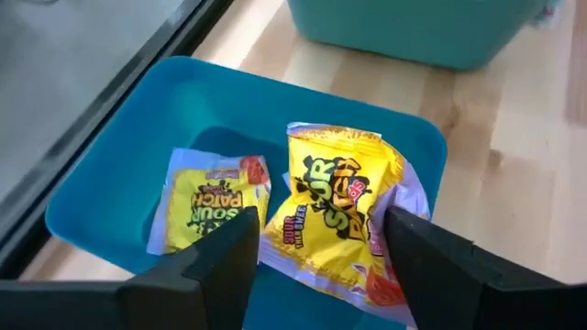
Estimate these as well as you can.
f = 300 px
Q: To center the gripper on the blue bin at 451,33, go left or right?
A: right
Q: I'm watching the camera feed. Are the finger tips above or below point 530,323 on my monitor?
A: above
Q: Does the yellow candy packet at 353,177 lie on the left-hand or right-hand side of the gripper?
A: right
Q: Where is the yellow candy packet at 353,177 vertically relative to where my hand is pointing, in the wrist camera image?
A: up 1.4 centimeters
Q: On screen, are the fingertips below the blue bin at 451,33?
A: yes
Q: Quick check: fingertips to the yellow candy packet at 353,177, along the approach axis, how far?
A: about 0.6 centimeters
